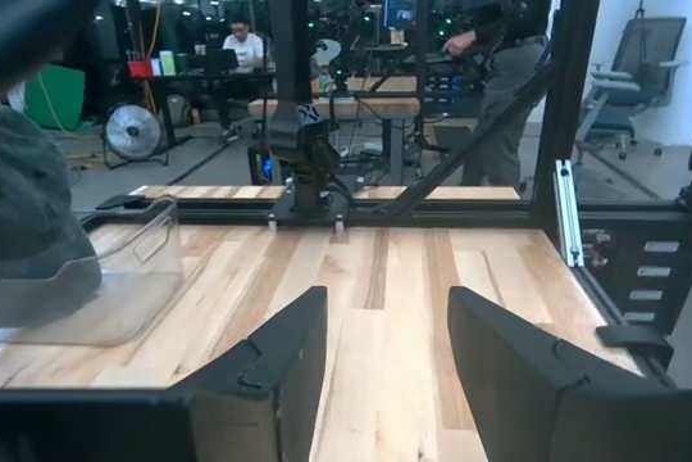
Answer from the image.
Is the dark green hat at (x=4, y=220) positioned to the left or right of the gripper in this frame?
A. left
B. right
A. left
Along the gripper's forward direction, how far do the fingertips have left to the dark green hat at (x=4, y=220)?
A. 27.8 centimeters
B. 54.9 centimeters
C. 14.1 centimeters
A. 27.8 centimeters
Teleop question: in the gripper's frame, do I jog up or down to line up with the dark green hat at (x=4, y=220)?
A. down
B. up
A. down
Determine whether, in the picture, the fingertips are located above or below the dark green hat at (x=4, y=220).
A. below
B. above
A. below
